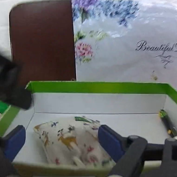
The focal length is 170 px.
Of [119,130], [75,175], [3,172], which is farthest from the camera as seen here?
[119,130]

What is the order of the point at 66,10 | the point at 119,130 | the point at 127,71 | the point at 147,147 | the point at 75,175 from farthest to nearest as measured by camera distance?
1. the point at 127,71
2. the point at 66,10
3. the point at 119,130
4. the point at 75,175
5. the point at 147,147

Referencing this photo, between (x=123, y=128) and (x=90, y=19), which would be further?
(x=90, y=19)

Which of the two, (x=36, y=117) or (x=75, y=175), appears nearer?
(x=75, y=175)

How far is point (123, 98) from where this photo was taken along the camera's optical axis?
12.60 inches

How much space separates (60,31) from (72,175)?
34.1cm

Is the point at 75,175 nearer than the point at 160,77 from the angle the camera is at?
Yes

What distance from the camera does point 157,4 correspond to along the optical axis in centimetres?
38.3

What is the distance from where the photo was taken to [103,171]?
12.2cm

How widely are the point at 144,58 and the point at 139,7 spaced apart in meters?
0.126

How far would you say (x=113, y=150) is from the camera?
108 millimetres

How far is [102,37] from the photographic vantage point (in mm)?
395

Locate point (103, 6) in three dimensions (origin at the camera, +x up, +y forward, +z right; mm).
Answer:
(192, 376, 40)

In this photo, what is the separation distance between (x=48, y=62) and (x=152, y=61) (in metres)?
0.262

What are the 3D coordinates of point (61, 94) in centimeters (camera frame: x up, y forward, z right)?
(-1.1, 31.3, -4.9)

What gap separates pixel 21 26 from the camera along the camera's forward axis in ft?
1.268

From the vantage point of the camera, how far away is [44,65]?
1.359ft

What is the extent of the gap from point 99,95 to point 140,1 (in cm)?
26.0

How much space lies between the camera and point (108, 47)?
0.404 meters

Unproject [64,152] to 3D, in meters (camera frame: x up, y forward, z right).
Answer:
(-0.066, 0.169, -0.024)

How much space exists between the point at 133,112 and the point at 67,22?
0.247 metres

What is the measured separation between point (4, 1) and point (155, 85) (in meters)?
0.417

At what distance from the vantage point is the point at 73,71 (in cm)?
42.0
